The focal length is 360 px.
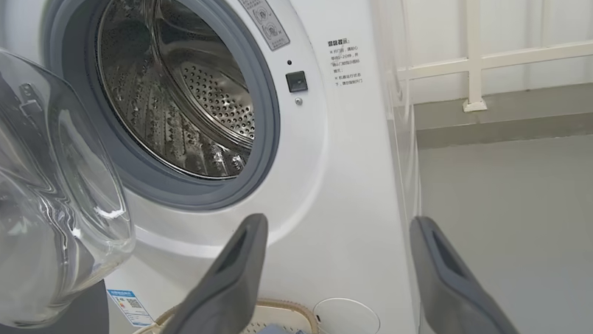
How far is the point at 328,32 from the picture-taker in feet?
1.12

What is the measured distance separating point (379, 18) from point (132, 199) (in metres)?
0.44

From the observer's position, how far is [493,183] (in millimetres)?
891

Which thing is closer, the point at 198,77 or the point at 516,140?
the point at 198,77

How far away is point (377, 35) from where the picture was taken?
0.34 metres

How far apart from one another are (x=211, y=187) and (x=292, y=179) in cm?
15.1

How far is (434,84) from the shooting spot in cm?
112.5

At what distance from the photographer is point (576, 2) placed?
887 mm

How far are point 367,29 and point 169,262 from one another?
475mm

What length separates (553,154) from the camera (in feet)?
3.05

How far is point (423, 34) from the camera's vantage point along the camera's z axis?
3.428 ft

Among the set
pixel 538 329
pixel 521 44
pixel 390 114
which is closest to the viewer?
pixel 390 114

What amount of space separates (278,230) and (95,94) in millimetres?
332

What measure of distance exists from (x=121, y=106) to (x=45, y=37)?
0.501 ft

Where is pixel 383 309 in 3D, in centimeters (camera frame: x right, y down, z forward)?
(12.5, 20.6, 51.2)

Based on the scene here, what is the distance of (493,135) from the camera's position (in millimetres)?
1023

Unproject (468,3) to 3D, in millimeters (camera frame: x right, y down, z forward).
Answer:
(462, -439, 934)

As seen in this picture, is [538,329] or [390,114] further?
[538,329]

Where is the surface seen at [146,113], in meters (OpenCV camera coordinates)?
(-0.282, -0.099, 0.709)

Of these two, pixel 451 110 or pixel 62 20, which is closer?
pixel 62 20

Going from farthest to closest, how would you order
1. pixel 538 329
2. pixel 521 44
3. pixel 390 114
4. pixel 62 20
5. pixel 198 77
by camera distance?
pixel 521 44, pixel 198 77, pixel 538 329, pixel 62 20, pixel 390 114

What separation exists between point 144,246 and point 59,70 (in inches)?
11.01

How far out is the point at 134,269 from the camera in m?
0.64
